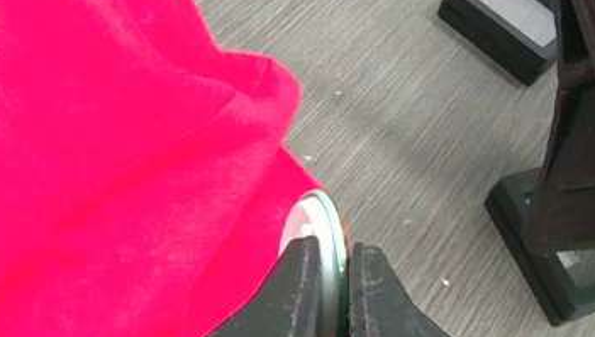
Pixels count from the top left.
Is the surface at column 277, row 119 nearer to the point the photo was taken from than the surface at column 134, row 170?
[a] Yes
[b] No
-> b
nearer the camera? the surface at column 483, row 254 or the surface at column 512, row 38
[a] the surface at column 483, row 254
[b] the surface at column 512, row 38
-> a
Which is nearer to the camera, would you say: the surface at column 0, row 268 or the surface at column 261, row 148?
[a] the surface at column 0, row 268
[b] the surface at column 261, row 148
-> a
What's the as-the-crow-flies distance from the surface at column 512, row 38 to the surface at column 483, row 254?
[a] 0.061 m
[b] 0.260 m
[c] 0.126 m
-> c
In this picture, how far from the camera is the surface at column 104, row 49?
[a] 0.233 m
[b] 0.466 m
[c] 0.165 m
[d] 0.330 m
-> a
